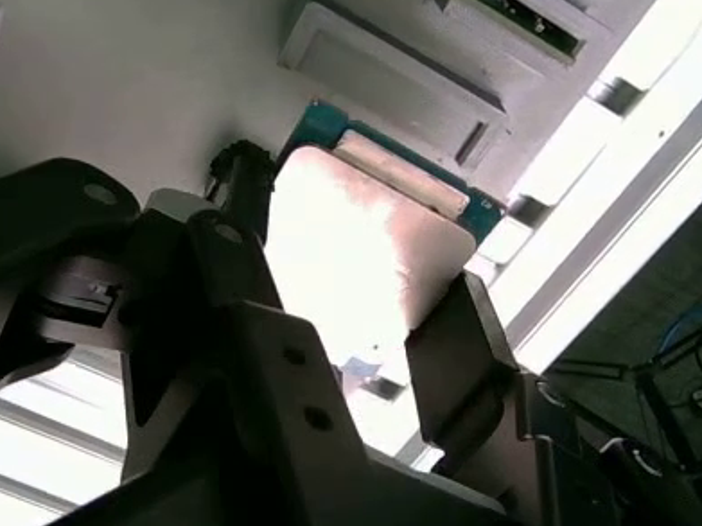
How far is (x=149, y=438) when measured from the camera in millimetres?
98

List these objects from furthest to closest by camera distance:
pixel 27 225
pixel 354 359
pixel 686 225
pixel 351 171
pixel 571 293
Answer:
1. pixel 686 225
2. pixel 571 293
3. pixel 354 359
4. pixel 351 171
5. pixel 27 225

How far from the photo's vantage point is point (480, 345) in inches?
5.37

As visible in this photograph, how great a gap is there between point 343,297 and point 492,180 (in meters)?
0.073

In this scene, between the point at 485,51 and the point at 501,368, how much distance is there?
0.091m

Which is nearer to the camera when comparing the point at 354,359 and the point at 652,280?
the point at 354,359

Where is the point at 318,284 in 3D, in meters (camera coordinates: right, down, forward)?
(-0.007, 0.005, 0.150)

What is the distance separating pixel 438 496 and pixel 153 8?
0.143 m

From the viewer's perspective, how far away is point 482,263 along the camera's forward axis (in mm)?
226

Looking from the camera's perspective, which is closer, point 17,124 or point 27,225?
point 27,225

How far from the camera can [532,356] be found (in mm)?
244

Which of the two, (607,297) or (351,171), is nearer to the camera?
(351,171)

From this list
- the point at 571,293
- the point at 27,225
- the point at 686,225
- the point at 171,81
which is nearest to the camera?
the point at 27,225

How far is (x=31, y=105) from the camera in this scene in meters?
0.190

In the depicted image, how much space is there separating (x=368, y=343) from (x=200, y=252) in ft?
0.211

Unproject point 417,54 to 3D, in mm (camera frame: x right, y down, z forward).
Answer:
(16, -52, 182)

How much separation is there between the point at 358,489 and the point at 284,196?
7.6 centimetres

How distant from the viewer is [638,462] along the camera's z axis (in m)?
0.115

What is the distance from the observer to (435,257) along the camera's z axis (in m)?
0.148

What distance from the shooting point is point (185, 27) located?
181 millimetres

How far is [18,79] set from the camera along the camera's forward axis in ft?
0.611

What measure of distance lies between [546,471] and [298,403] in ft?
0.124

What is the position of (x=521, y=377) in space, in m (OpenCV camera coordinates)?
(0.030, 0.020, 0.125)
